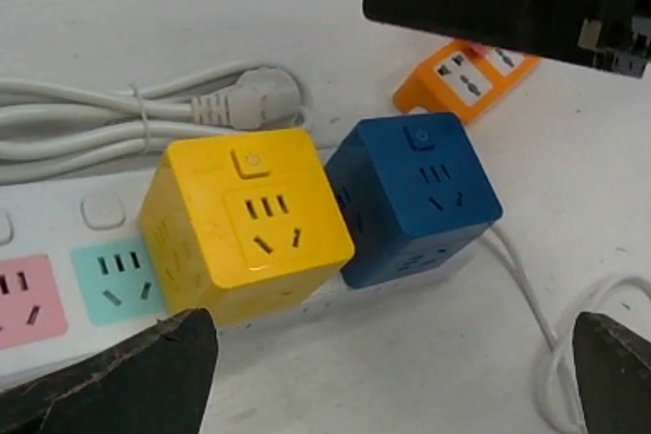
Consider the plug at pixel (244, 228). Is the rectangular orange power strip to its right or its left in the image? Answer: Right
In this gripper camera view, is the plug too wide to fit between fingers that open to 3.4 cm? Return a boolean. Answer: True
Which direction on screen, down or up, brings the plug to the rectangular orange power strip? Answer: Up
